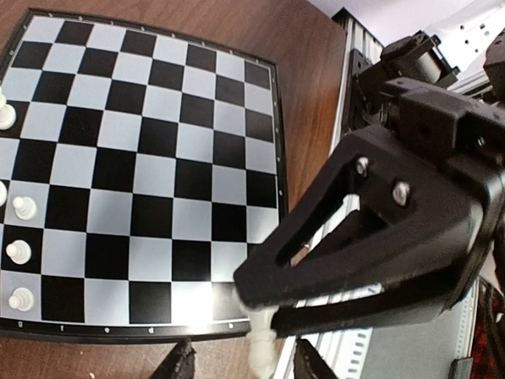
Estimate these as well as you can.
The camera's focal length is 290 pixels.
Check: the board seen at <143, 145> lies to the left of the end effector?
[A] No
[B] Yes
[B] Yes
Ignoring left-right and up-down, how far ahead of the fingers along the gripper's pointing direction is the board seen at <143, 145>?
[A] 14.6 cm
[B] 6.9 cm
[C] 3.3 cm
[A] 14.6 cm
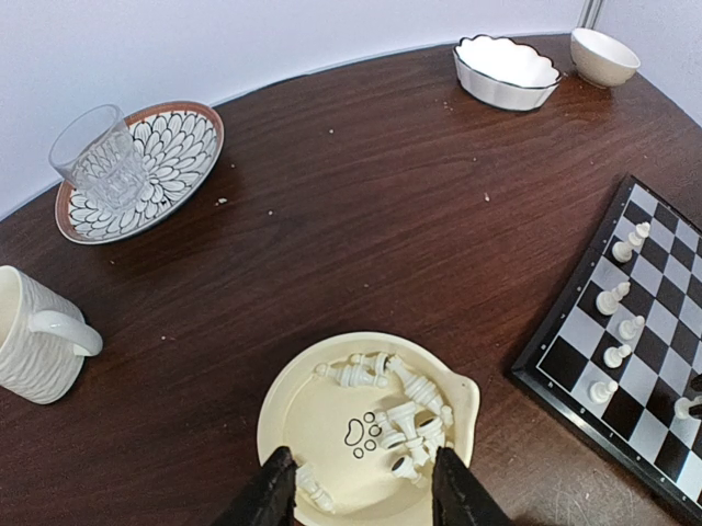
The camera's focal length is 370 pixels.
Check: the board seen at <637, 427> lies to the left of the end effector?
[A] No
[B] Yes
[A] No
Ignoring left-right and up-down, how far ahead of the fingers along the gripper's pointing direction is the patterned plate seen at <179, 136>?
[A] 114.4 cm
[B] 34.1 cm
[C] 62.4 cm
[B] 34.1 cm
